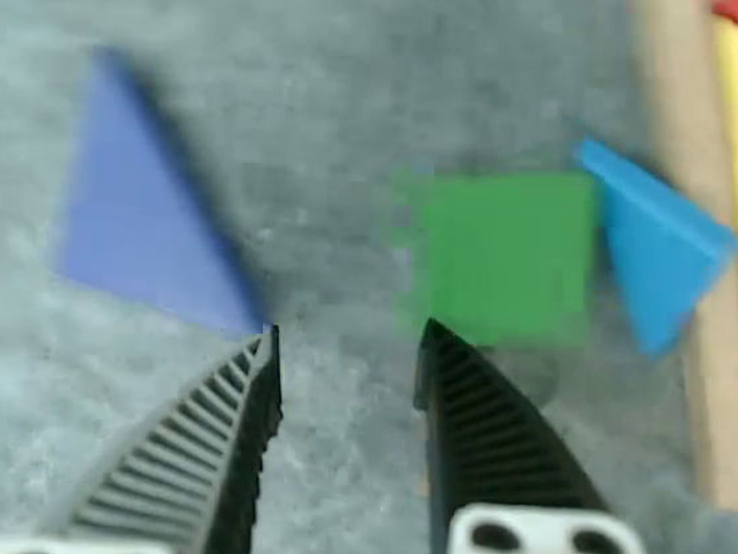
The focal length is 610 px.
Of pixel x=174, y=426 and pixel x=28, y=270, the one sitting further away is pixel x=28, y=270.
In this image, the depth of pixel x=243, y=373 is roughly 102 mm.
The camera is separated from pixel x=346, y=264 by 123 mm.
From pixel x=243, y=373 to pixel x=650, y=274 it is 78 mm.
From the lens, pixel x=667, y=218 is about 109 mm away.
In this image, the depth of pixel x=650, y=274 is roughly 118 mm.
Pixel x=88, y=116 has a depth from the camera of 104 mm.
